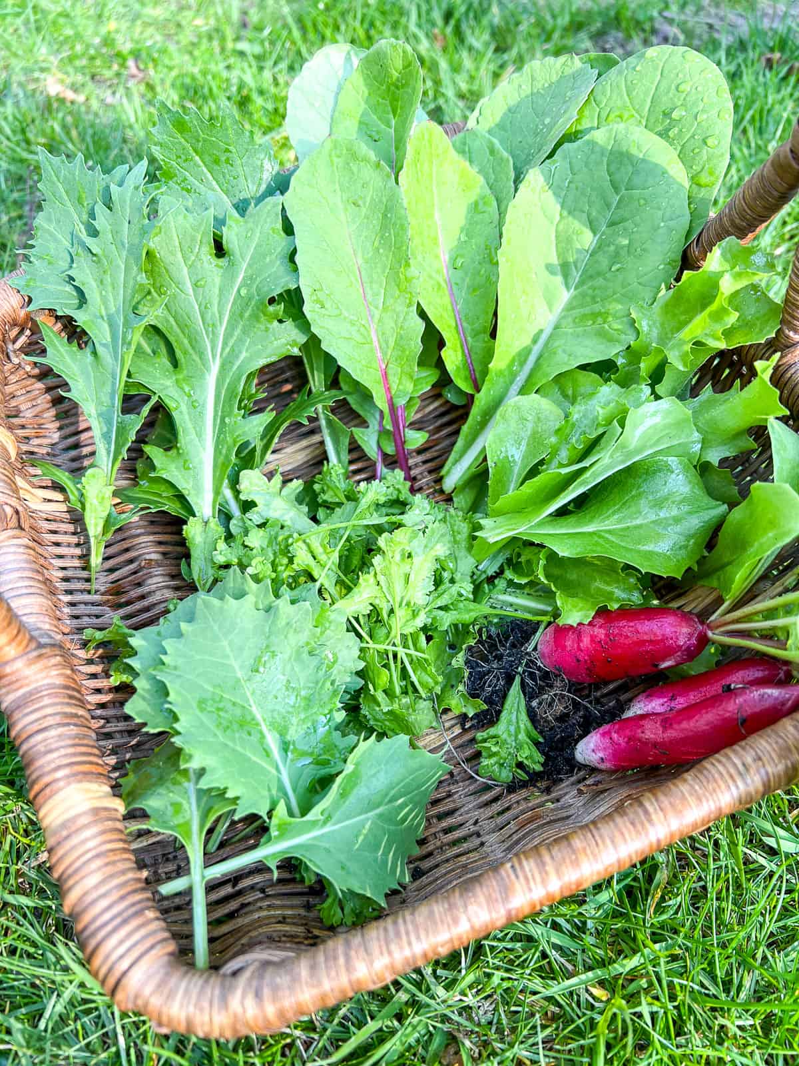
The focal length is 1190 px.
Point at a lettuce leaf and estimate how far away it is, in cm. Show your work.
Location: (704, 316)
Edges: (640, 367), (770, 262)
Size in the image = √((770 − 640)² + (367 − 262)²) = 167 px
Real size ≈ 5.8 cm
Distance from the camera = focal length × real size ÷ size in the image = 1190 × 5.8 ÷ 167 = 41.3 cm
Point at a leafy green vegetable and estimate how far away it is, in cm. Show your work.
Location: (100, 306)
Edges: (81, 159), (94, 581)
Size in the image = √((94 − 81)² + (581 − 159)²) = 422 px
Real size ≈ 14.6 cm
Distance from the camera = focal length × real size ÷ size in the image = 1190 × 14.6 ÷ 422 = 41.2 cm
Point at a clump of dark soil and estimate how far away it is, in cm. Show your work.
Location: (540, 696)
Edges: (481, 639), (578, 739)
Size in the image = √((578 − 481)² + (739 − 639)²) = 139 px
Real size ≈ 4.9 cm
Distance from the camera = focal length × real size ÷ size in the image = 1190 × 4.9 ÷ 139 = 41.9 cm
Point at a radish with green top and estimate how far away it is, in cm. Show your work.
Location: (623, 644)
Edges: (540, 655), (708, 633)
Size in the image = √((708 − 540)² + (655 − 633)²) = 169 px
Real size ≈ 5.8 cm
Distance from the camera = focal length × real size ÷ size in the image = 1190 × 5.8 ÷ 169 = 40.8 cm
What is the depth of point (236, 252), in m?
0.419
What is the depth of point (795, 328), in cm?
40.6
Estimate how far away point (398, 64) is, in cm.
43.2
